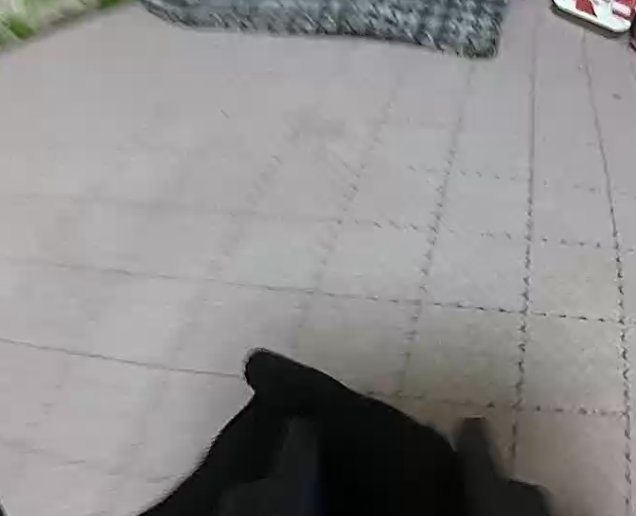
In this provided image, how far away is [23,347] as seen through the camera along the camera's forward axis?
0.571 ft

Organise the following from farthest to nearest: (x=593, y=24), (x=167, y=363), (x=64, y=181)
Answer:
1. (x=593, y=24)
2. (x=64, y=181)
3. (x=167, y=363)

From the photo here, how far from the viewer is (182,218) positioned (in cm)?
21.1

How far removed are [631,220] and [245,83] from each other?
0.623 feet

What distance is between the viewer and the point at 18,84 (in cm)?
30.6

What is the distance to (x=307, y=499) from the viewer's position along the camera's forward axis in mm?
87

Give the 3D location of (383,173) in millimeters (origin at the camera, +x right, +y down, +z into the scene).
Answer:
(25, -33, 225)

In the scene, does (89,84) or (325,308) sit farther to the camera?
(89,84)

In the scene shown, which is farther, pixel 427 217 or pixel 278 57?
pixel 278 57

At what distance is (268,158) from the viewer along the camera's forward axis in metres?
0.23

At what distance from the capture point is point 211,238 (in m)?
0.20

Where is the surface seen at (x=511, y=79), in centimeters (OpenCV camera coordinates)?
(9.8, -9.3, 28.2)

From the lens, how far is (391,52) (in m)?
0.30

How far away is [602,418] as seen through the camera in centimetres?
14.9

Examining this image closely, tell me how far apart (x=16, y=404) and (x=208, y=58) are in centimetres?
21.4

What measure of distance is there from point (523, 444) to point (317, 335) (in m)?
0.07

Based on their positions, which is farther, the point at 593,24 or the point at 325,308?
the point at 593,24

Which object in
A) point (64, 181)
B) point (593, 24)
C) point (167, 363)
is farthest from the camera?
point (593, 24)

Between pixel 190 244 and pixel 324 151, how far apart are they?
0.07 m

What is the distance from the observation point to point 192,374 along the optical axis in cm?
16.5

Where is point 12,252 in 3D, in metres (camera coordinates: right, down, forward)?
(-0.117, -0.003, 0.204)

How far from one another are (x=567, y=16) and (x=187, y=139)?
26.3cm

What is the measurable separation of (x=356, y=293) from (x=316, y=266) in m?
0.02
